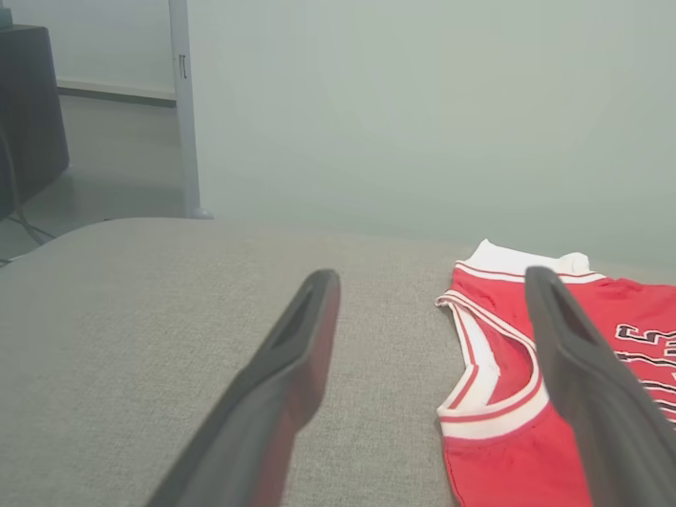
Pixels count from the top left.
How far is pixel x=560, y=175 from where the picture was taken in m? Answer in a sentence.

The camera is 0.746 m from pixel x=560, y=175.

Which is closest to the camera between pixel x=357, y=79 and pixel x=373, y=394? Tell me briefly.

Looks like pixel x=373, y=394.

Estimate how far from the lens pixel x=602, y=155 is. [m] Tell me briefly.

Around 0.717 m.

